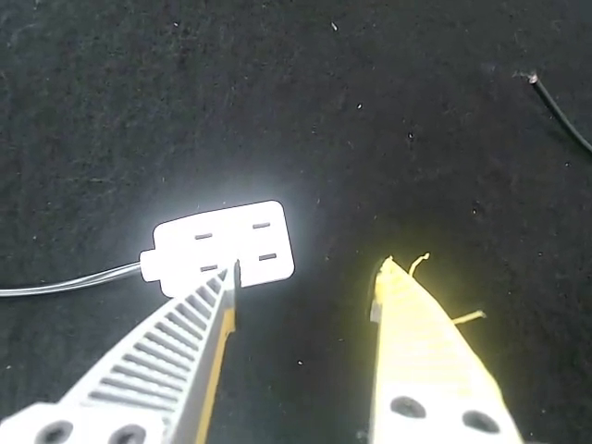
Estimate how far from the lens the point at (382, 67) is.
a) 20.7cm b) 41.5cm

a

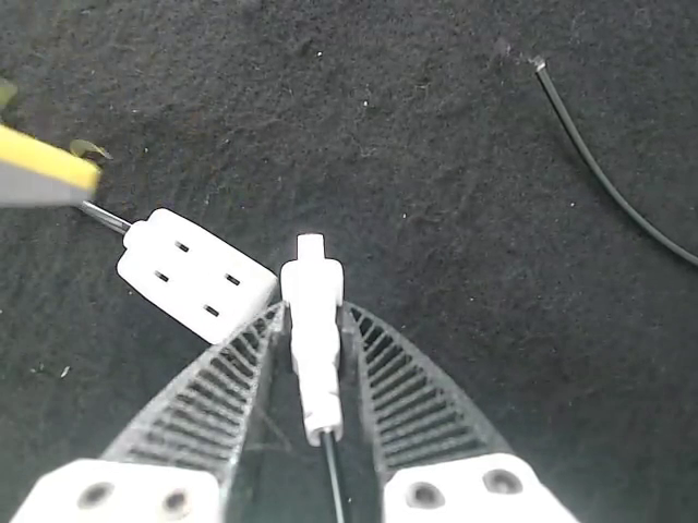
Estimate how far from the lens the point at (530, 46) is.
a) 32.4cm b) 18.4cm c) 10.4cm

b

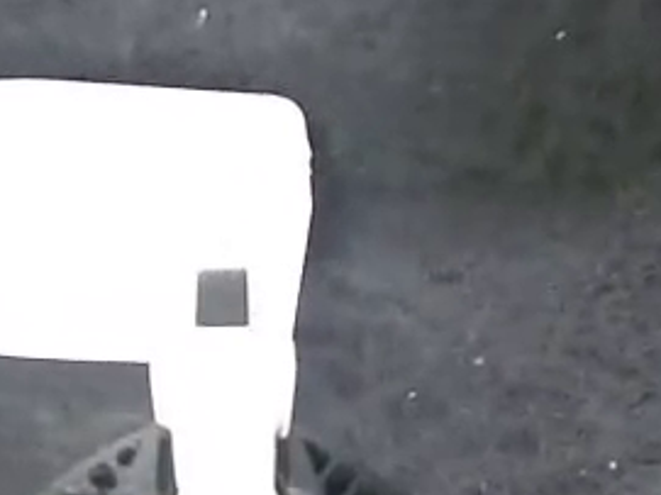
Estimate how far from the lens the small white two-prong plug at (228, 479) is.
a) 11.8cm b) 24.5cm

a

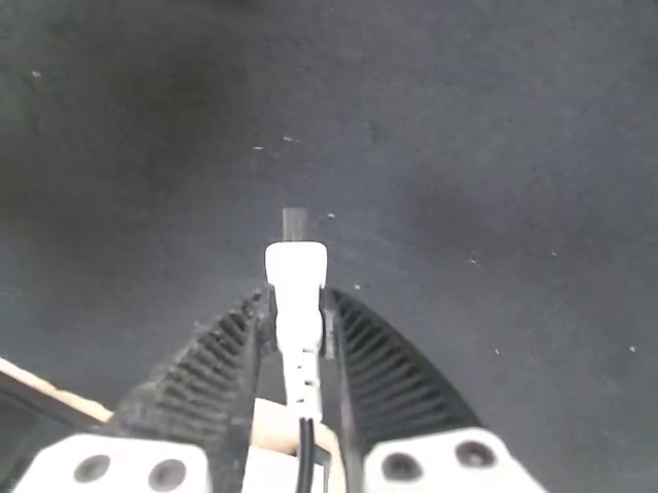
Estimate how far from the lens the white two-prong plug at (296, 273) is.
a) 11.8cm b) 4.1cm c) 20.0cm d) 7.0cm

a

